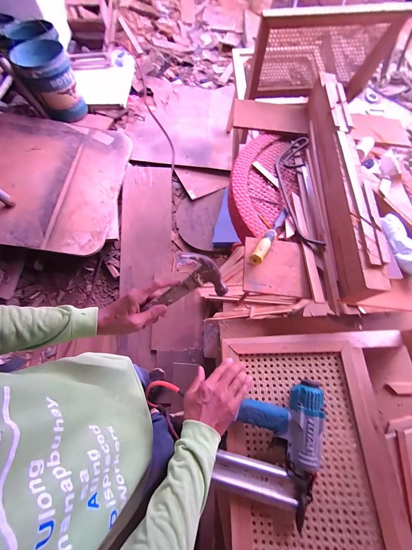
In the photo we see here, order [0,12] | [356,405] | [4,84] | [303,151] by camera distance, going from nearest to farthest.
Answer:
[356,405] → [303,151] → [4,84] → [0,12]

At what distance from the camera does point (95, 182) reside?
132.9 centimetres

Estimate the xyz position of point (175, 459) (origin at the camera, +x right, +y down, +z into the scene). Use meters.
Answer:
(-0.051, 0.306, 0.363)

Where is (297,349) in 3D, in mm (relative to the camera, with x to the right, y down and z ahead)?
(208, 168, 497)

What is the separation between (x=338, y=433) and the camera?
0.44 meters

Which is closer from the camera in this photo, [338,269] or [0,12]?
[338,269]

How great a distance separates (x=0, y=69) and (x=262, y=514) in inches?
82.76

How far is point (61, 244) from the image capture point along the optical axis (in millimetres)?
1175

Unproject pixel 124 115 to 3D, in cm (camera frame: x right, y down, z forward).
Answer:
(-59.2, -115.3, 158.1)

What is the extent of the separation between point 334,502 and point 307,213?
0.64 m

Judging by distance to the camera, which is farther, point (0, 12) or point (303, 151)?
point (0, 12)

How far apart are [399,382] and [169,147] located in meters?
1.66

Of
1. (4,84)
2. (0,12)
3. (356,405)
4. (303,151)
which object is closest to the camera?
(356,405)

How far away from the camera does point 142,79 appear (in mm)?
1791

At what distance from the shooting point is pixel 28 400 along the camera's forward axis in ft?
0.85

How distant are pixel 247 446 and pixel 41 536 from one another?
371 millimetres

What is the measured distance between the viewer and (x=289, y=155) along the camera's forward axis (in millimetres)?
717

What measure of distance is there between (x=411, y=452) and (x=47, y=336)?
0.81 metres

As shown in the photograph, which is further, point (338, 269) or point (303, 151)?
point (303, 151)

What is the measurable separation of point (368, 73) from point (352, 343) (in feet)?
3.37

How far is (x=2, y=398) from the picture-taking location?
0.748 feet

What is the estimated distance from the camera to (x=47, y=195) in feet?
4.04

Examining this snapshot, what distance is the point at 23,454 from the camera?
0.23m
